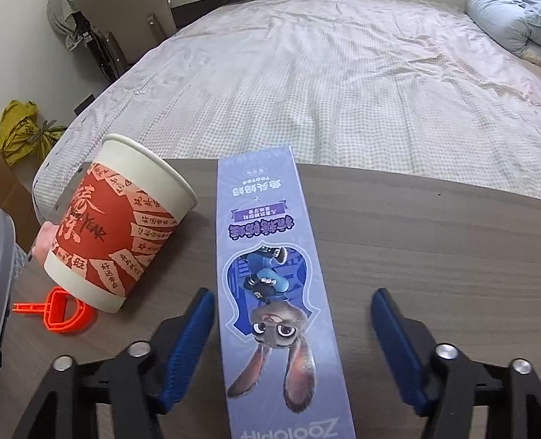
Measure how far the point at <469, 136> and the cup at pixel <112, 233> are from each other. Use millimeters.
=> Around 429 mm.
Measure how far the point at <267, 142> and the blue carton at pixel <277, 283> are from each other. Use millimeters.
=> Around 278 mm.
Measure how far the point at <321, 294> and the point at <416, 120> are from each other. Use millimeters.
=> Around 352 mm.
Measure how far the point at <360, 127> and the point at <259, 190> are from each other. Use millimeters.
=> Around 268 mm.
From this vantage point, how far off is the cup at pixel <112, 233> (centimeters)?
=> The camera is 12 cm from the cup at pixel <112, 233>.
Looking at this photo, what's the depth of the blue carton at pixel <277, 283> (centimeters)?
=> The depth is 11 cm.
